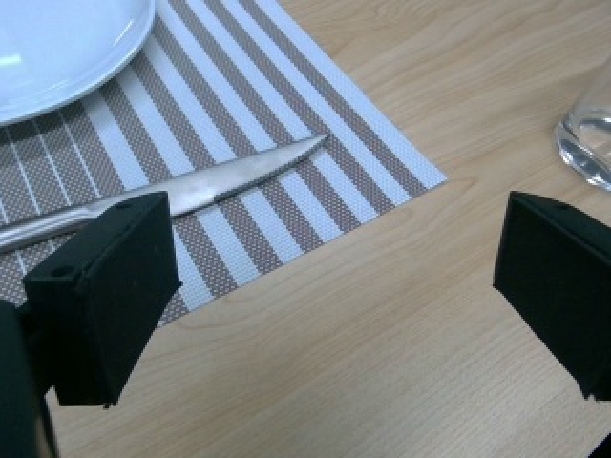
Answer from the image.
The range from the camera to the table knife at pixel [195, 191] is 19.9 centimeters.
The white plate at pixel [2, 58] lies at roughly 23.3 centimeters from the camera.
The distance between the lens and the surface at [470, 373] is 17.5 centimeters.
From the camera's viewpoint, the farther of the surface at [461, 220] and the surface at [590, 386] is the surface at [461, 220].
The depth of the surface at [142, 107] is 23.0 centimeters.
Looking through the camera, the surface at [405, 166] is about 23.1 centimeters away.
